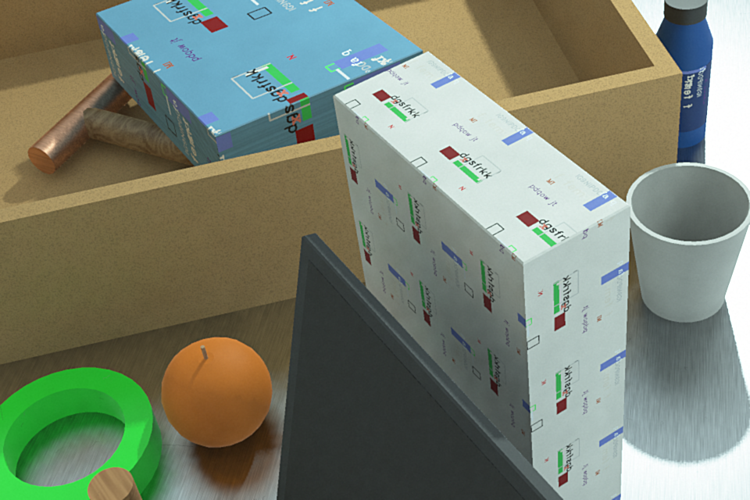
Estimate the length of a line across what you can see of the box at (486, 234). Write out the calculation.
Real size ≈ 20.5 cm
Edge pixels: (350, 87), (624, 382)
Apparent size = √((624 - 350)² + (382 - 87)²) = 403 px
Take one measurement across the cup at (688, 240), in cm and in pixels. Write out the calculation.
Real size ≈ 10.3 cm
Edge pixels: (688, 162), (688, 322)
Apparent size = 322 - 162 = 160 px
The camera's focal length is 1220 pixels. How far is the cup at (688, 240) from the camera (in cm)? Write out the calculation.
Distance = focal length · real size / apparent size = 1220 · 10.3 / 160 = 78.5 cm
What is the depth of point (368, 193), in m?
0.646
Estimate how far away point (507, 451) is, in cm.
49.2
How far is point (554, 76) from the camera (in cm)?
99.5
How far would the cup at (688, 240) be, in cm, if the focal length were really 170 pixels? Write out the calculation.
Distance = focal length · real size / apparent size = 170 · 10.3 / 160 = 10.9 cm
